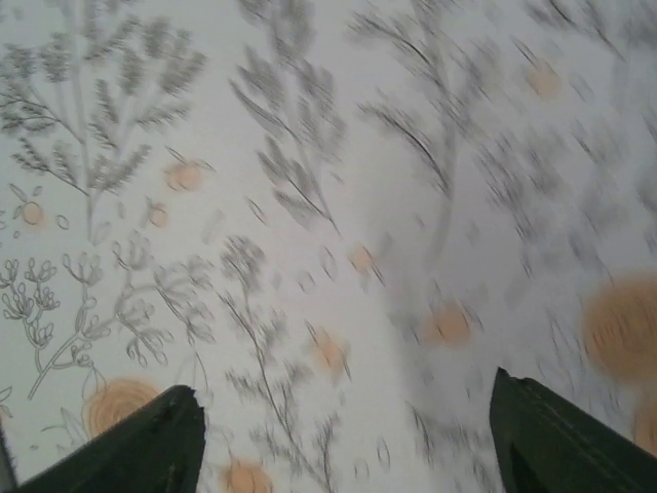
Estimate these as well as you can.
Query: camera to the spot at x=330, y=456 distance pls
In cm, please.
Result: Maybe 17.6 cm.
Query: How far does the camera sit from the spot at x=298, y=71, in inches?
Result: Looks like 6.4 in.
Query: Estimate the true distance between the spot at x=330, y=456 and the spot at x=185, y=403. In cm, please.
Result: The distance is about 10.7 cm.
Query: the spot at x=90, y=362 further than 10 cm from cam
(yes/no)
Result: yes
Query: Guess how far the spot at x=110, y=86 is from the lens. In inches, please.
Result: About 6.8 in.
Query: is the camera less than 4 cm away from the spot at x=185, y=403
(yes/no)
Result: no
